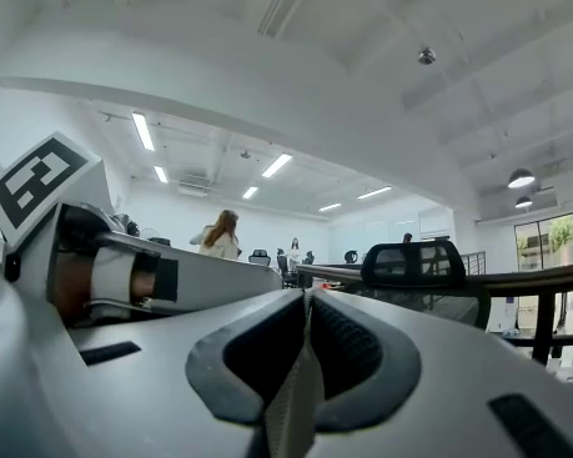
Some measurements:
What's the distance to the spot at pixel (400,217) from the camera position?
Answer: Maybe 4.63 m.
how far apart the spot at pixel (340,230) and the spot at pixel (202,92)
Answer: About 5.20 m.
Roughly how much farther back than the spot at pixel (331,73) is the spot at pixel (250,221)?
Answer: By about 4.07 m.
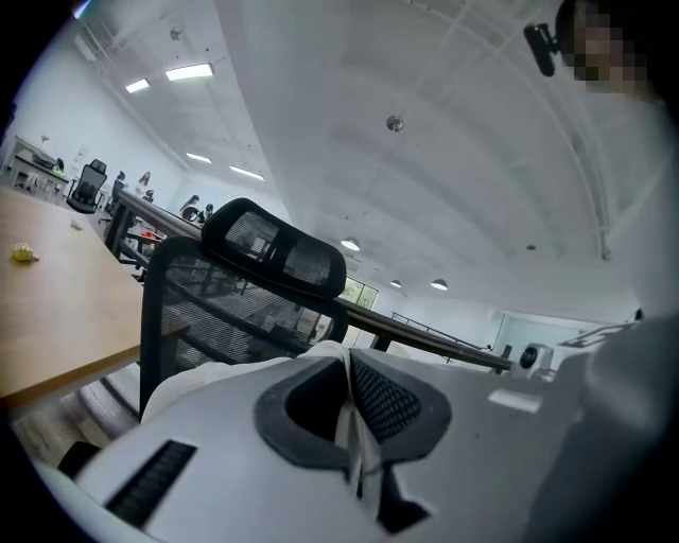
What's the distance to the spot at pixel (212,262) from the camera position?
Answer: Maybe 0.29 m.
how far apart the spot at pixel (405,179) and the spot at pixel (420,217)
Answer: About 1.18 m.
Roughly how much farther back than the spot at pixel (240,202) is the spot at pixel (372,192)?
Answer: By about 3.27 m.
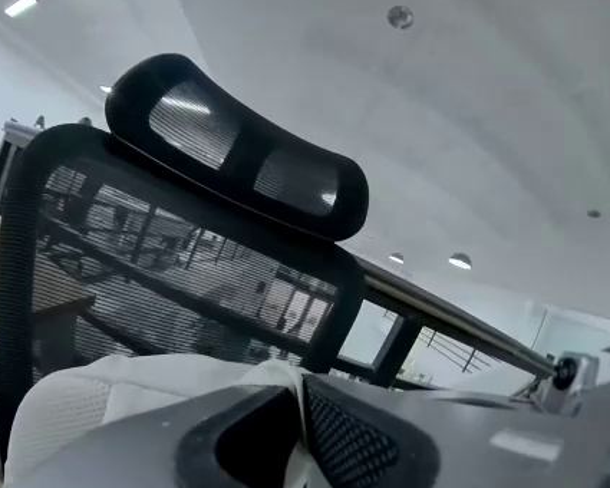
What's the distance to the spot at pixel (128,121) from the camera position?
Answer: Maybe 0.18 m.
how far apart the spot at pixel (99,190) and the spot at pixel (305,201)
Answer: About 0.26 m.
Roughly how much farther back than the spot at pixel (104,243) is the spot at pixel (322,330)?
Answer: By about 0.14 m.
